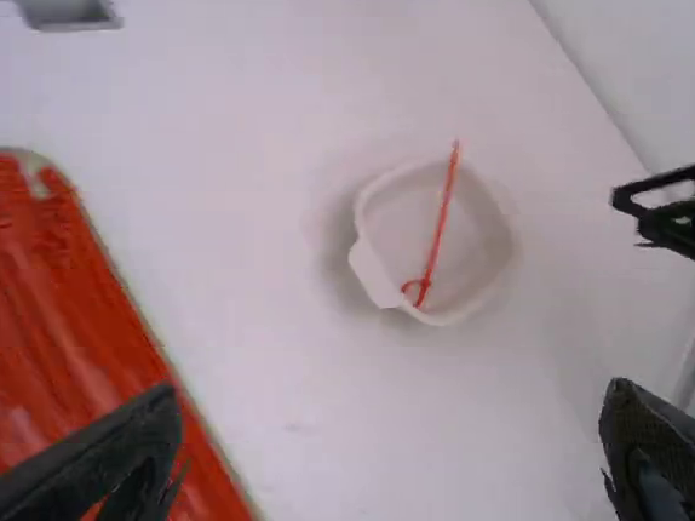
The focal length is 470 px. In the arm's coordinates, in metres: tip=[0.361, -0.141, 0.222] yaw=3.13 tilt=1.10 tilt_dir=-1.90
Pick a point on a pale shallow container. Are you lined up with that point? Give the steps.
Pale shallow container: pixel (397, 209)
Where the gripper would land if lowered straight down: (172, 486)
Offset right in the picture ~ 0.158 m
Offset up in the picture ~ 0.254 m
Picture right, in the arm's axes = (cos(yaw), sin(yaw)) = (cos(3.13), sin(3.13)) = (-1.000, 0.012)
Picture up, in the arm's axes = (-sin(yaw), cos(yaw)) = (-0.012, -1.000)
Move = offset right * picture right + offset up * picture up = 0.158 * (-1.000, 0.012) + 0.254 * (-0.012, -1.000) = (-0.161, -0.252) m
Target = tip + move = (0.361, -0.141) + (-0.161, -0.252) = (0.200, -0.393) m
Distance to move = sqrt((-0.161)**2 + (-0.252)**2) = 0.299 m
Lined up (within 0.02 m)? 0.299 >= 0.02, so no
